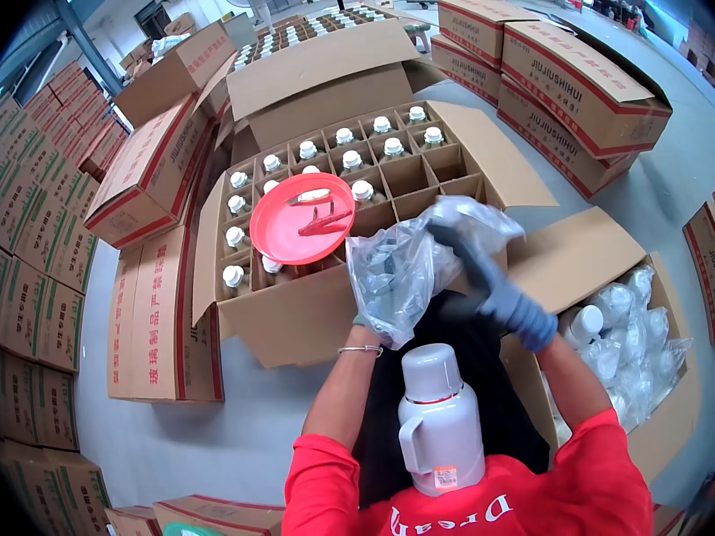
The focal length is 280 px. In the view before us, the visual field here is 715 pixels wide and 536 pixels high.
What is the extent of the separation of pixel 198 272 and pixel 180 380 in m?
0.369

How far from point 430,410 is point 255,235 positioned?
47.8 centimetres

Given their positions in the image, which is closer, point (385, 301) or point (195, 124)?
point (385, 301)

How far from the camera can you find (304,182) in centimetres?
62.7

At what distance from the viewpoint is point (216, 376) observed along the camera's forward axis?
0.911 metres

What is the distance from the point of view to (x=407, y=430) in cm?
30.2

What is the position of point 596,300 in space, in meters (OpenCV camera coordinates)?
(0.658, 0.092, 0.538)

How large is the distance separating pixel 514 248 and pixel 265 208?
25.15 inches

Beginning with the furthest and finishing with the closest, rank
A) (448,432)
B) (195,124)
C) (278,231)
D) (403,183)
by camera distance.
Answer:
1. (195,124)
2. (403,183)
3. (278,231)
4. (448,432)

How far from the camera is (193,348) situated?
838mm

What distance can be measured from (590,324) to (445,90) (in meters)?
1.514

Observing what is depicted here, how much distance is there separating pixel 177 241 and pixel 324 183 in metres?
0.708

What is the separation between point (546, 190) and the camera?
0.574m

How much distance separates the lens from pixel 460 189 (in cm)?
58.3

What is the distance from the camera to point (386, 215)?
590mm

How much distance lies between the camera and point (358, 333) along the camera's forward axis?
14.04 inches

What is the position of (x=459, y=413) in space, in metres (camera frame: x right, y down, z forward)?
(0.144, 0.208, 0.331)

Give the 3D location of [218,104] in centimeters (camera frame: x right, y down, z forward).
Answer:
(-80.6, -93.0, 121.9)

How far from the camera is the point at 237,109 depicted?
0.783m

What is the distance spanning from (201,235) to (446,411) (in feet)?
2.897

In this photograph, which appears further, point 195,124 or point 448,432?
point 195,124

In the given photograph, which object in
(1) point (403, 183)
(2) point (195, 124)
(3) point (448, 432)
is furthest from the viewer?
(2) point (195, 124)
